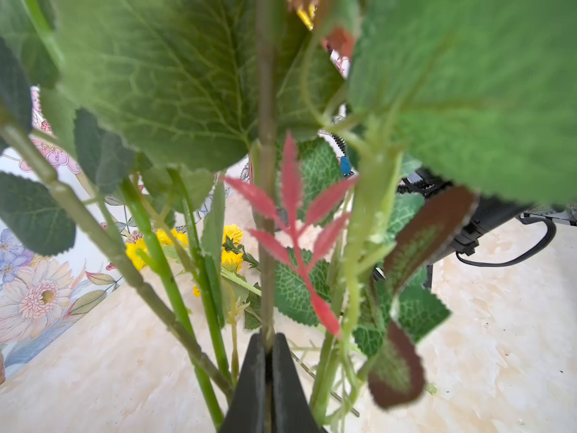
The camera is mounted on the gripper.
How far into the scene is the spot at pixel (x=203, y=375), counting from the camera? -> 9.8 centimeters
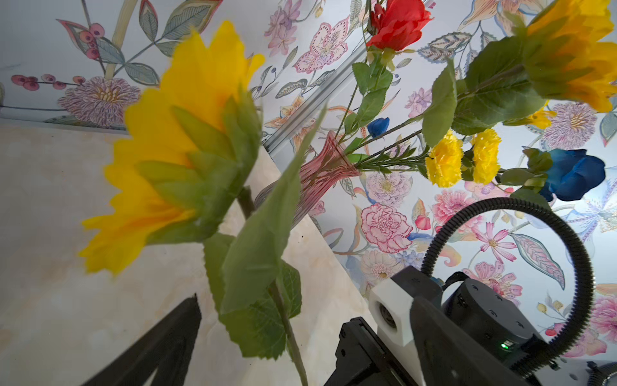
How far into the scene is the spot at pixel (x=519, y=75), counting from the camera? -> 17.5 centimeters
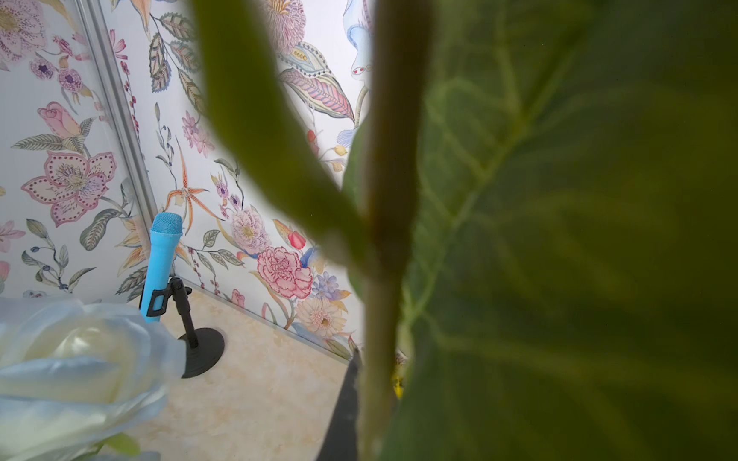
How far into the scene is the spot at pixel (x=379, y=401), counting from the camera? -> 7.8 centimeters
